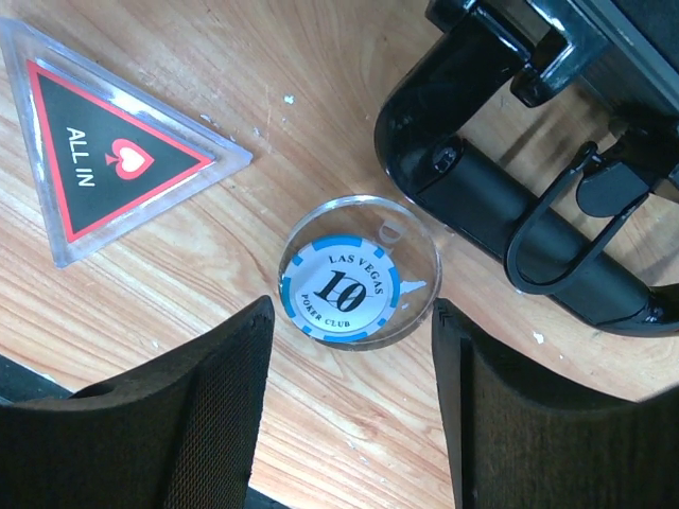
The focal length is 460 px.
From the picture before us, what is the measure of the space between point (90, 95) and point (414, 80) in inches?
3.50

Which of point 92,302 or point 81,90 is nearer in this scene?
point 81,90

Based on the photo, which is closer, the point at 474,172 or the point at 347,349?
the point at 474,172

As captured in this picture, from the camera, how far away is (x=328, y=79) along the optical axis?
14.0 centimetres

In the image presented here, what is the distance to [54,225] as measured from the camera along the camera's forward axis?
0.145 metres

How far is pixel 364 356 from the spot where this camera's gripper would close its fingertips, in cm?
4.0

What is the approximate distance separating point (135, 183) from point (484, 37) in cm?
10.6

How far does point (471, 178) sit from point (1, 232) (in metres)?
0.151

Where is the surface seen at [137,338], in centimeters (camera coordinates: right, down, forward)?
(-7.4, 3.1, 17.4)

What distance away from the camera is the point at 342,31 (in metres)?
0.135

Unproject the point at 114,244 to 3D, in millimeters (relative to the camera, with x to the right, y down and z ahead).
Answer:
(-76, -3, 159)

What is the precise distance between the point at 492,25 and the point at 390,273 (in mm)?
74

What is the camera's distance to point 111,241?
15.7 cm

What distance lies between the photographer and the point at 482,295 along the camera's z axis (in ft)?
0.563

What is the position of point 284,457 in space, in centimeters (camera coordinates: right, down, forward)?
(-2.3, 8.9, 20.1)

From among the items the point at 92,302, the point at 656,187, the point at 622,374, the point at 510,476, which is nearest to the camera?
the point at 510,476

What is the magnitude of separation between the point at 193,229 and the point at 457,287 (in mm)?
97

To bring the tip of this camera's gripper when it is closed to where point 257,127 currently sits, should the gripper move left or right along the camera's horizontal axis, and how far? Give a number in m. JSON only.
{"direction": "left", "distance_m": 0.031}

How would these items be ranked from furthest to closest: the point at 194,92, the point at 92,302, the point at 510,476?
1. the point at 92,302
2. the point at 194,92
3. the point at 510,476

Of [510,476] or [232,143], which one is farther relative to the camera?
[232,143]

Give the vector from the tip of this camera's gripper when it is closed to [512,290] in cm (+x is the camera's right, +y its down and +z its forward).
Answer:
(6.2, -0.5, 2.3)

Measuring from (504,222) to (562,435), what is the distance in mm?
98

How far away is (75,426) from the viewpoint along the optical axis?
5.1 centimetres

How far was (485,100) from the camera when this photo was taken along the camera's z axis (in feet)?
0.350

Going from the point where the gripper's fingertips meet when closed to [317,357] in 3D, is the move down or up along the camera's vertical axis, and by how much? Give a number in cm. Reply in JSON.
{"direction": "down", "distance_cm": 2.2}

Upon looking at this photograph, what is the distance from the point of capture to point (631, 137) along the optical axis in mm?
117

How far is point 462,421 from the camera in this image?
97mm
